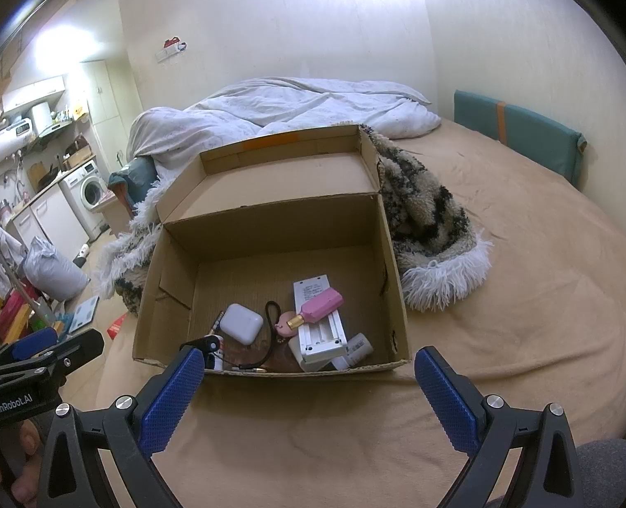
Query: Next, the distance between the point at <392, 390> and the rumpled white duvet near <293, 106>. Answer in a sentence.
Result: Measured point to point, the point at <392, 390> and the rumpled white duvet near <293, 106> are 127.5cm apart.
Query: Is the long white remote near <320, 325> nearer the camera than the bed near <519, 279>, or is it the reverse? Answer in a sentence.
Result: From the camera's viewpoint, the closer of the long white remote near <320, 325> and the bed near <519, 279> is the long white remote.
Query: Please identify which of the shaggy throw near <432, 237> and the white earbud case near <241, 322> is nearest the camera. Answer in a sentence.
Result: Of the shaggy throw near <432, 237> and the white earbud case near <241, 322>, the one in front from the camera's view is the white earbud case.
